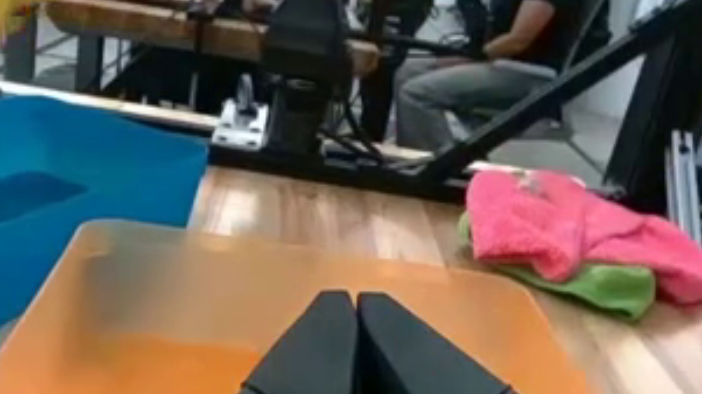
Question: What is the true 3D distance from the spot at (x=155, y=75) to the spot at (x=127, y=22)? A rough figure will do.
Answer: 22 centimetres or so.

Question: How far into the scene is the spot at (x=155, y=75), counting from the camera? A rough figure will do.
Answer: Approximately 202 centimetres.

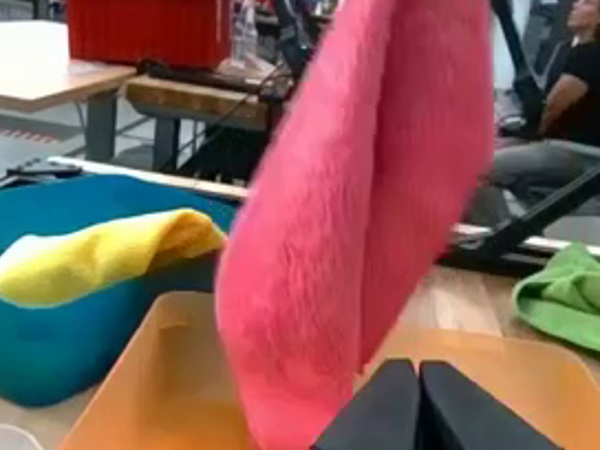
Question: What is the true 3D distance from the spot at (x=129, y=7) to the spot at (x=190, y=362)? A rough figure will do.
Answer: 186 centimetres or so.

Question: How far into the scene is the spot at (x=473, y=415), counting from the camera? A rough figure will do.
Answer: Approximately 8 centimetres.

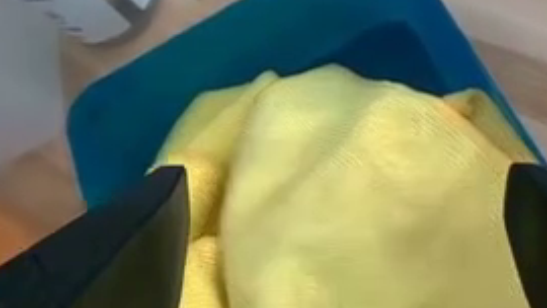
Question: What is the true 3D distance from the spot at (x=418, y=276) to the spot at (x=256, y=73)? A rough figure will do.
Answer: 15 centimetres or so.

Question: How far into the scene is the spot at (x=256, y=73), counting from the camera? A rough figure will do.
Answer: Approximately 36 centimetres.

